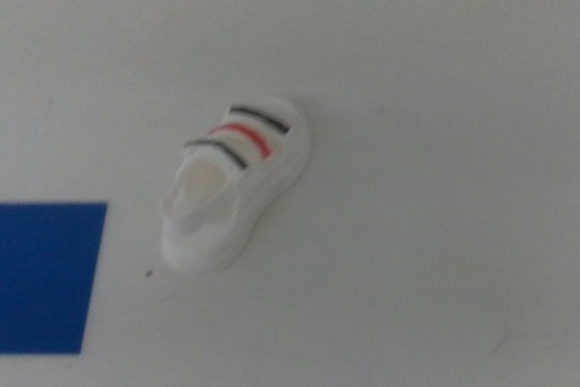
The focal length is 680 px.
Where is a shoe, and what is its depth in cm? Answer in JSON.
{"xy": [233, 202], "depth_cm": 41.8}
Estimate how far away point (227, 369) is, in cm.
39.2
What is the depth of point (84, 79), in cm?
49.0
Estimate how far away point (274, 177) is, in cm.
43.7
